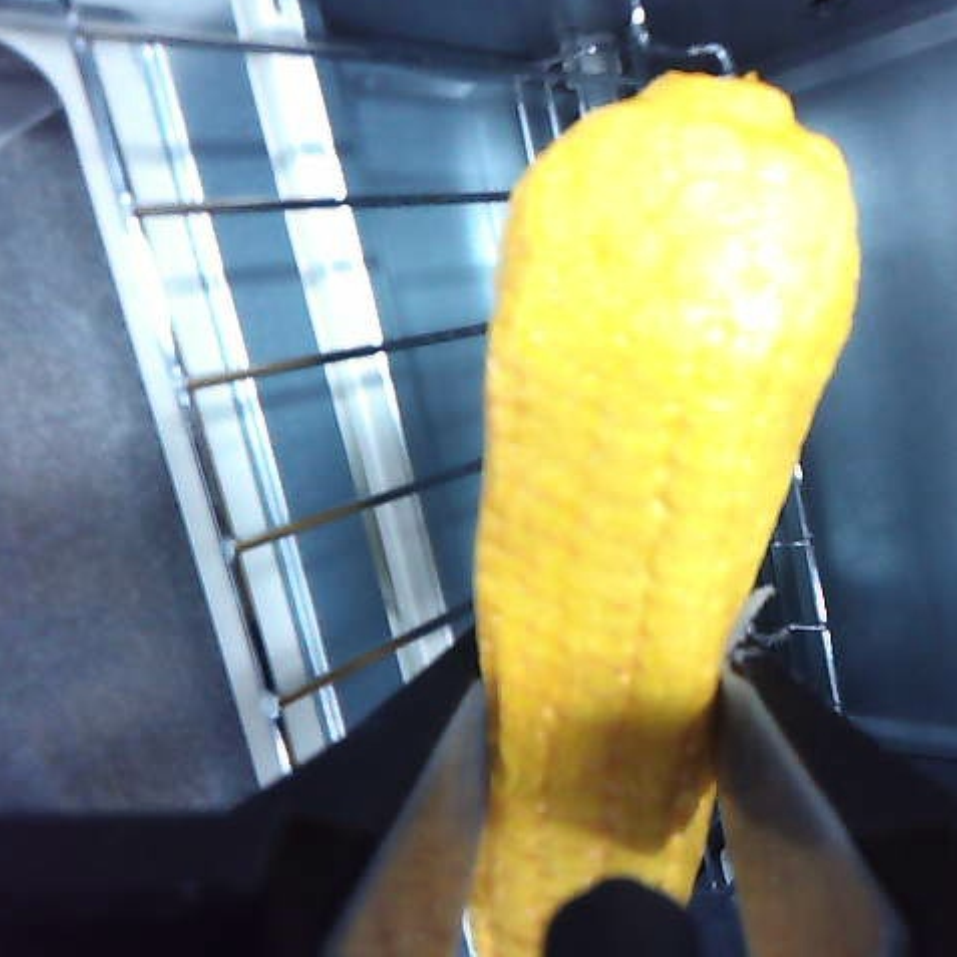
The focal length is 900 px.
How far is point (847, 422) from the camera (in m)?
0.310
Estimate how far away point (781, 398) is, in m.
0.088
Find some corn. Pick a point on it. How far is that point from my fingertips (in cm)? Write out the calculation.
Where the fingertips would meet: pixel (604, 647), depth ~ 13.4 cm
Corn: pixel (681, 259), depth ~ 8.1 cm
Forward = object depth - fingertip depth = 8.1 - 13.4 = -5.3 cm
Right of the fingertips ~ 0.7 cm
Down from the fingertips ~ -4.5 cm
Total distance = sqrt(forward**2 + right**2 + down**2) = sqrt((-5.3)**2 + 0.7**2 + (-4.5)**2) = 7.0 cm
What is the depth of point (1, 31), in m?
0.176
